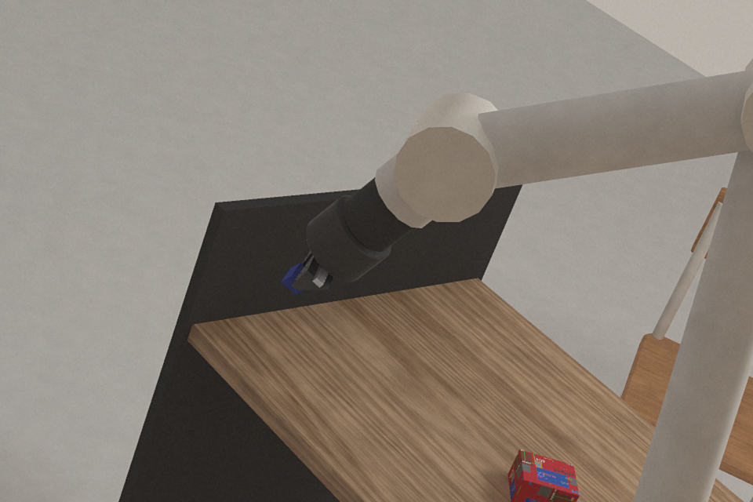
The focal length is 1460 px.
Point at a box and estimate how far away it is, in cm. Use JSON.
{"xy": [541, 479], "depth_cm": 183.2}
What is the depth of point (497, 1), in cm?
690.3
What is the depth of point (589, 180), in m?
5.34
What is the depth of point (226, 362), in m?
1.91
